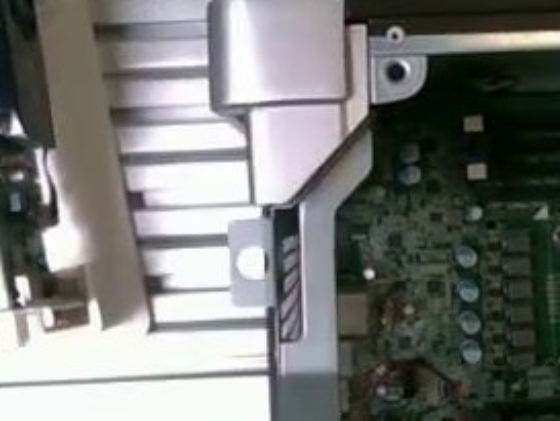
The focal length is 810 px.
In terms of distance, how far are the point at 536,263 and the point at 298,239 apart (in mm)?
168

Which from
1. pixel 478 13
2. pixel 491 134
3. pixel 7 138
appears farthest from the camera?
pixel 491 134

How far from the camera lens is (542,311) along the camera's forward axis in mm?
353

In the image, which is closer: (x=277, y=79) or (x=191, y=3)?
(x=277, y=79)

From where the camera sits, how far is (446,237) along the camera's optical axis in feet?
1.171

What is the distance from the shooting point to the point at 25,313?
0.310 metres

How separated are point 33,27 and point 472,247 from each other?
0.213 meters

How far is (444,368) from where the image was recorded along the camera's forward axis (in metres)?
0.356

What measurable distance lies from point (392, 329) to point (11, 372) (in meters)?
0.179

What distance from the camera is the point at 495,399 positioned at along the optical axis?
35.4 cm

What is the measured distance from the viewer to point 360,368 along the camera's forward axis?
359 millimetres

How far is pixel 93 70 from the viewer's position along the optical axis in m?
0.388

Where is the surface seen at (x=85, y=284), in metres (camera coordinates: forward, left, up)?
(0.345, 0.081, -0.031)

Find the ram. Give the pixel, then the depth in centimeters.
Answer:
(9, 122), 31.3 centimeters

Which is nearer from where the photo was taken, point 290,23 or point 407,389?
point 290,23

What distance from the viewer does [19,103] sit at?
313mm

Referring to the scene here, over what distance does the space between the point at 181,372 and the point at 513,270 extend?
0.524ft

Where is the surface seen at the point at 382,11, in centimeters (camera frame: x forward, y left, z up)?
(20.9, -2.7, 5.2)
